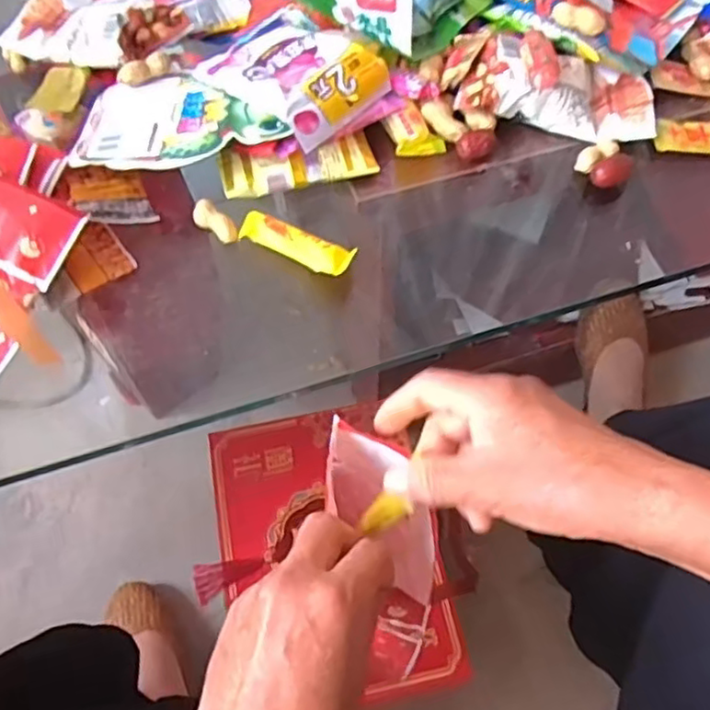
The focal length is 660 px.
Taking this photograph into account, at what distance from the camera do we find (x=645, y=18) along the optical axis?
1.647 feet

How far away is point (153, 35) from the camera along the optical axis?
49.2 cm

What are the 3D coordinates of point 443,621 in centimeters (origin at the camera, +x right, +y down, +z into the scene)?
(7.5, 22.5, 55.6)

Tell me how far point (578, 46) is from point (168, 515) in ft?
2.24

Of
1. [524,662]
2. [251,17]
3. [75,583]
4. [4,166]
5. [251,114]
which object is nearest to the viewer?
[4,166]

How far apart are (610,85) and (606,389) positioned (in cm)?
39.0

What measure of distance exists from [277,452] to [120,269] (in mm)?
277

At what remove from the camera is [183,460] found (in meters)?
0.87

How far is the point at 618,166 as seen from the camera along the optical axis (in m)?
0.44

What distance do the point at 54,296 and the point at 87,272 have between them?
2.4cm

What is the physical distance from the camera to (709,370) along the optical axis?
95.0 cm

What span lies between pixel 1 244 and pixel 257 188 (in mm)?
157

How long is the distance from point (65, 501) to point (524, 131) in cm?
69.3

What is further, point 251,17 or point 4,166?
point 251,17

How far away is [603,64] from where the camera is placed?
483 millimetres

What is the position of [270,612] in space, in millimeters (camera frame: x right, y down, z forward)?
(-37, 113, 290)

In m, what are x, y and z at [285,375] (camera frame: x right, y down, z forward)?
(-0.096, 0.029, 0.915)

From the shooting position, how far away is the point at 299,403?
0.91 metres

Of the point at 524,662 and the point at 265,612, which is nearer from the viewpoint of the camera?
the point at 265,612

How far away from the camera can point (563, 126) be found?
469 mm

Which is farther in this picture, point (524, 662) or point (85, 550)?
point (85, 550)

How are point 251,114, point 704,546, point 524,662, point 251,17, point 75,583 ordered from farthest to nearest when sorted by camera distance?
1. point 75,583
2. point 524,662
3. point 251,17
4. point 251,114
5. point 704,546

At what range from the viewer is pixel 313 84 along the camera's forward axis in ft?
1.41
